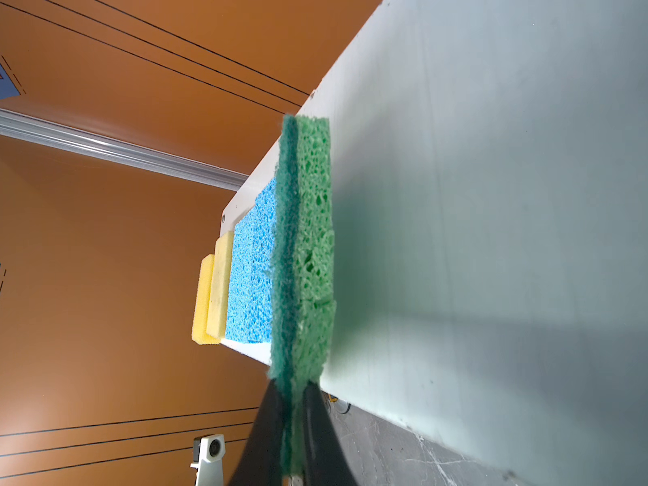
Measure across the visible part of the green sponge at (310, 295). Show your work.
True size ≈ 2.0 cm
Opposite edges: (272, 294), (332, 296)
Size in the image = √((332 − 272)² + (296 − 294)²) = 60 px
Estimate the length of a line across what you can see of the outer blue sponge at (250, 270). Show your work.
True size ≈ 11.5 cm
Opposite edges: (248, 342), (253, 207)
Size in the image = √((253 − 248)² + (342 − 207)²) = 135 px
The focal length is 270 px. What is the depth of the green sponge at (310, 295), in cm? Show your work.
Distance = focal length × true size / size in the image = 270 × 2.0 / 60 = 9.0 cm
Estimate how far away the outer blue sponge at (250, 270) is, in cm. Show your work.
Distance = focal length × true size / size in the image = 270 × 11.5 / 135 = 23.0 cm
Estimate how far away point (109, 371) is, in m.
0.657
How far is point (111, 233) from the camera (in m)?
0.704
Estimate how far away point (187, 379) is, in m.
0.729
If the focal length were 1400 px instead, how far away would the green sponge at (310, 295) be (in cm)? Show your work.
Distance = focal length × true size / size in the image = 1400 × 2.0 / 60 = 46.7 cm
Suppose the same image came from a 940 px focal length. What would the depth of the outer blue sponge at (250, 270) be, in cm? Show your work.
Distance = focal length × true size / size in the image = 940 × 11.5 / 135 = 80.1 cm
